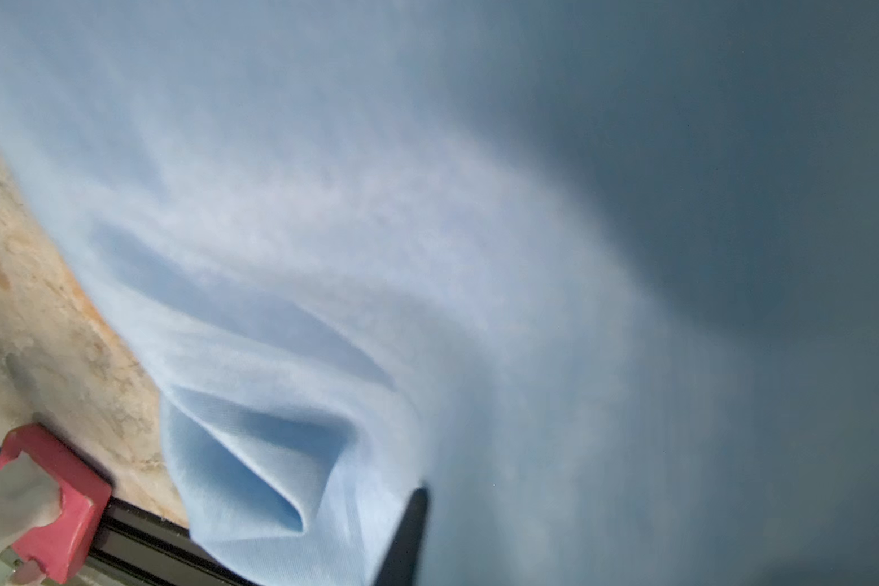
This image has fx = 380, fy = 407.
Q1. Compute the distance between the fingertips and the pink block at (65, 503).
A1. 18.4 centimeters

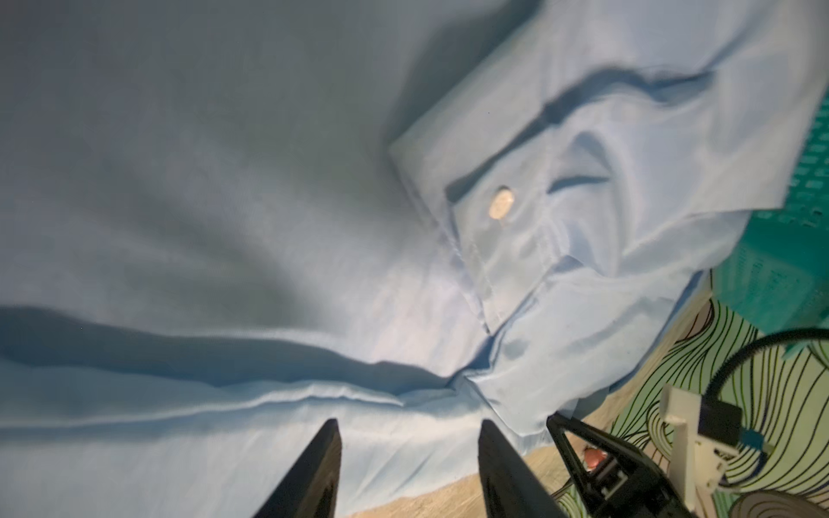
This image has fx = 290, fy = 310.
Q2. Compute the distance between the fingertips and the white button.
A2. 8.5 centimeters

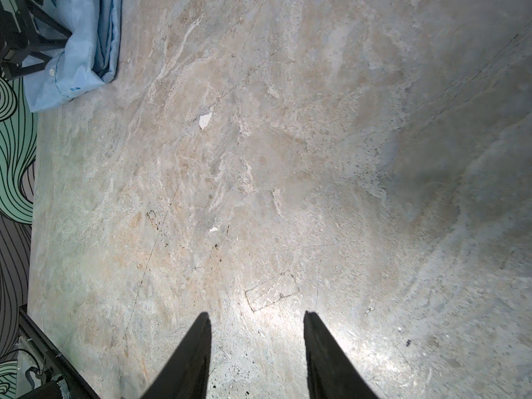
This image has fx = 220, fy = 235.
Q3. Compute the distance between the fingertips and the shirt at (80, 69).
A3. 42.4 centimeters

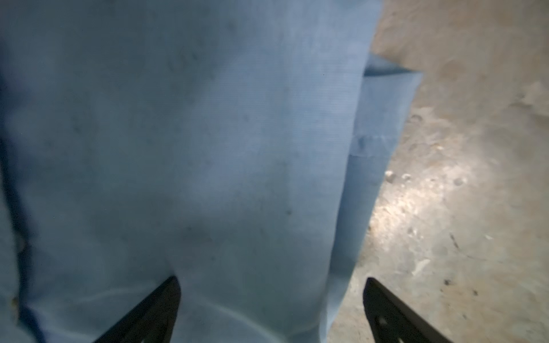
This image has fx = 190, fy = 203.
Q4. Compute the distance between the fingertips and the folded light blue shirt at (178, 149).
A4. 7.3 centimeters

